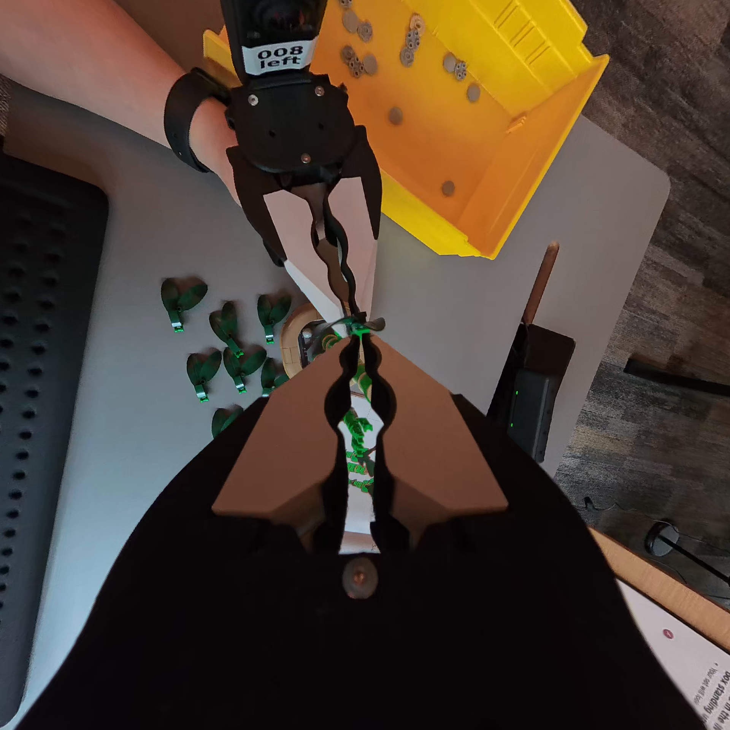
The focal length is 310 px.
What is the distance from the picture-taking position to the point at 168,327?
0.325 meters

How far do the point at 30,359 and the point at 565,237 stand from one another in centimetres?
63.5

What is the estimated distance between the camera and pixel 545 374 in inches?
16.12

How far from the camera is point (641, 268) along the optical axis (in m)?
1.405

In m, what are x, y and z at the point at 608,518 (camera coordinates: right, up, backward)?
(1.366, -0.864, -1.720)

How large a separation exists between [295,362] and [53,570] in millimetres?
364

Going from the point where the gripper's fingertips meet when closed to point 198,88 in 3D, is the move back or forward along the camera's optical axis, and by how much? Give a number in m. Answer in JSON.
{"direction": "forward", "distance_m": 0.073}

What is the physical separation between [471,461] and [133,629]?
6.9cm

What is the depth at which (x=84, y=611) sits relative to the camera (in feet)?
1.189

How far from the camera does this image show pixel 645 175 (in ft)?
1.461

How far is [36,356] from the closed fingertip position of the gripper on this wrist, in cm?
32.9

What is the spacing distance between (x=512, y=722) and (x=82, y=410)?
16.59 inches

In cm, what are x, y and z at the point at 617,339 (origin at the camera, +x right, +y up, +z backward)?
(120.2, 12.2, -145.8)

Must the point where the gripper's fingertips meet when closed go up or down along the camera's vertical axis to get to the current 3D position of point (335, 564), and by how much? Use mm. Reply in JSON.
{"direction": "down", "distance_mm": 47}

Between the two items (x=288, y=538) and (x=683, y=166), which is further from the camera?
(x=683, y=166)

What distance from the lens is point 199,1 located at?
0.277m

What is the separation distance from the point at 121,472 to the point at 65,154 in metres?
0.316

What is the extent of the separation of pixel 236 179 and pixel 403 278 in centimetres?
23.6

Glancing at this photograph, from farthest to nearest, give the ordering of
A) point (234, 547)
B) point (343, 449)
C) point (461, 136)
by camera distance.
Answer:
point (461, 136) > point (343, 449) > point (234, 547)

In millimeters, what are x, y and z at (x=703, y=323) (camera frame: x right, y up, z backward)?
(1757, 214, -1592)

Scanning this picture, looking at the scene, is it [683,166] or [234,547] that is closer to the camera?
[234,547]

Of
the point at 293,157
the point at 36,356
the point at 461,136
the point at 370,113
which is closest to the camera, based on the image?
the point at 293,157

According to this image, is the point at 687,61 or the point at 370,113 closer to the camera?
the point at 370,113

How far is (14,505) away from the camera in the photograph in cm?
30.4

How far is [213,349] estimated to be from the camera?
342mm

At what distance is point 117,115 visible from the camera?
243mm

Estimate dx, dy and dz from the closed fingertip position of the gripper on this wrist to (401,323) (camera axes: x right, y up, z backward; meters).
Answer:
(0.048, 0.040, -0.242)
